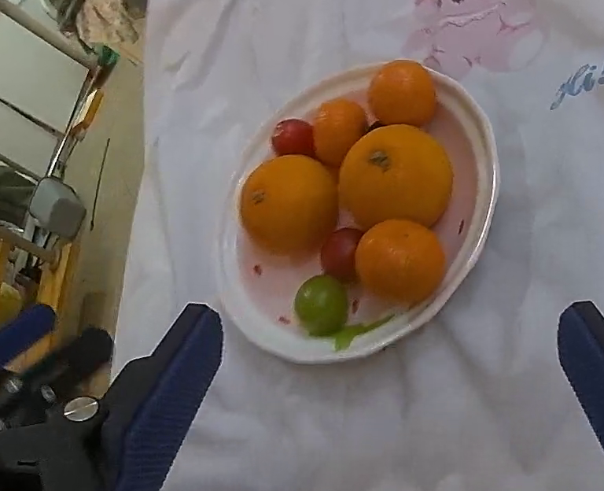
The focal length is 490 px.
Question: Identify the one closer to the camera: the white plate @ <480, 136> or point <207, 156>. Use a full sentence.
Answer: The white plate @ <480, 136> and point <207, 156> differ in depth, and the closer of them is the white plate @ <480, 136>.

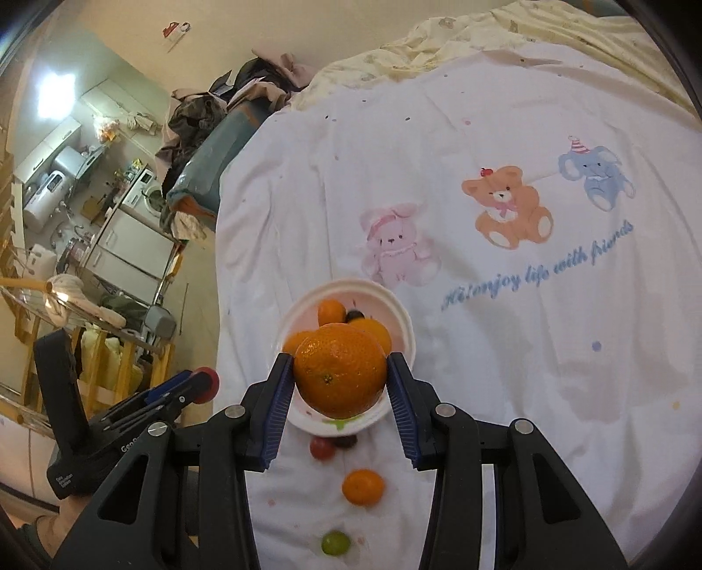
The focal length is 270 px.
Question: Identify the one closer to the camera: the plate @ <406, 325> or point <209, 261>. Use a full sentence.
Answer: The plate @ <406, 325> and point <209, 261> differ in depth, and the closer of them is the plate @ <406, 325>.

